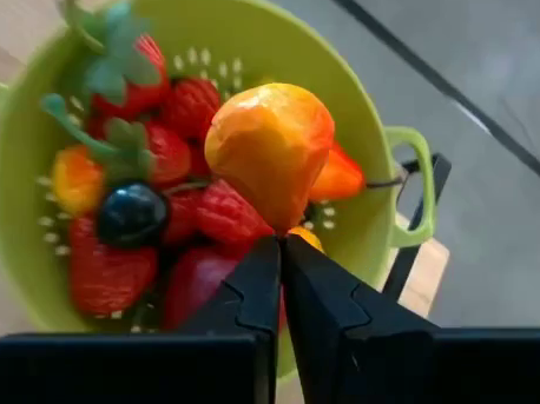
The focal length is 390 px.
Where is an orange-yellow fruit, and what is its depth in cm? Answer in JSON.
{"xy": [270, 146], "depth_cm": 9.1}
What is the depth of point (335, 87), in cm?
17.0
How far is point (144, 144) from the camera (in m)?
0.129
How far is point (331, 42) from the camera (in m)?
1.533
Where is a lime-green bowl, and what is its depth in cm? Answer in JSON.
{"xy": [18, 133], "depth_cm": 12.4}
